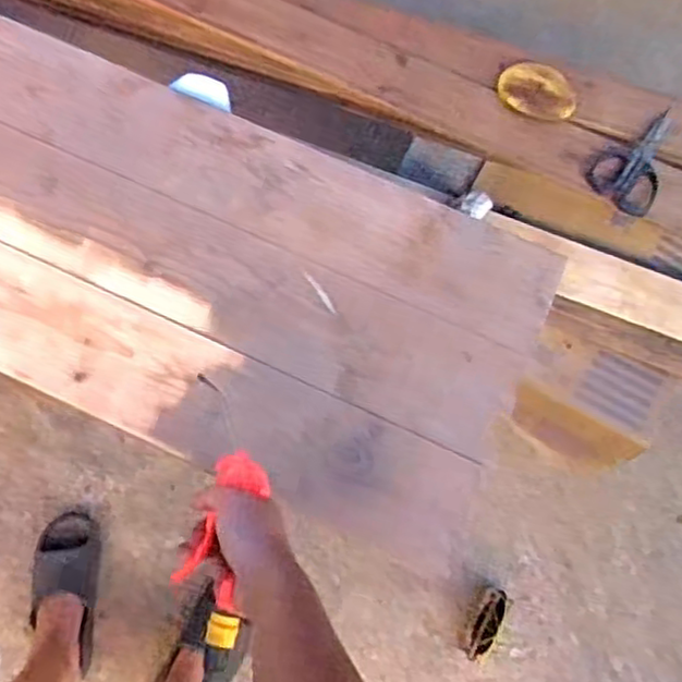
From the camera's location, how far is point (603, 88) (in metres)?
0.981

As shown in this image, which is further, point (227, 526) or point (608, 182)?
point (608, 182)

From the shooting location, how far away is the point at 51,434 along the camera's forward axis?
1355mm

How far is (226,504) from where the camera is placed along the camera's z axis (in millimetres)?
649

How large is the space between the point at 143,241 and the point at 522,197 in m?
0.551

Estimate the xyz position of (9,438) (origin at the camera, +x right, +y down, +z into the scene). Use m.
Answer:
(-0.613, 0.179, 1.334)

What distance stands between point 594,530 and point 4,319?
108.7cm

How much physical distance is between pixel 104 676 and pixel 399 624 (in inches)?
20.42

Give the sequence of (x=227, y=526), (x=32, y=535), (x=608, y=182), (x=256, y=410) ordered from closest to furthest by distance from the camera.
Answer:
(x=227, y=526) → (x=256, y=410) → (x=608, y=182) → (x=32, y=535)

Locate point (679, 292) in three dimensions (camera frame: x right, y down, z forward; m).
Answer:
(0.457, -0.067, 1.010)

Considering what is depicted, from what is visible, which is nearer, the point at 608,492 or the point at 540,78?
the point at 540,78

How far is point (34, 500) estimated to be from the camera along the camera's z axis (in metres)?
1.347

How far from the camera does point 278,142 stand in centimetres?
81.2

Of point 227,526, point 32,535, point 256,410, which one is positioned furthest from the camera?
point 32,535

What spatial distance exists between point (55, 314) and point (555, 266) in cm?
54.1

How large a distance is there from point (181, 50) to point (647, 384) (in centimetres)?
81.5

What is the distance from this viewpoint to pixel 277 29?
2.997 feet

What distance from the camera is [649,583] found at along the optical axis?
4.590 ft

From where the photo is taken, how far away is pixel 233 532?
2.075ft

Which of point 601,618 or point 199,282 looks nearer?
point 199,282

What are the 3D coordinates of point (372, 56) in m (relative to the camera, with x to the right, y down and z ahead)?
(0.040, -0.362, 0.903)

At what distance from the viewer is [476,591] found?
4.383 feet

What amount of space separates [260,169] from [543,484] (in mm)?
841
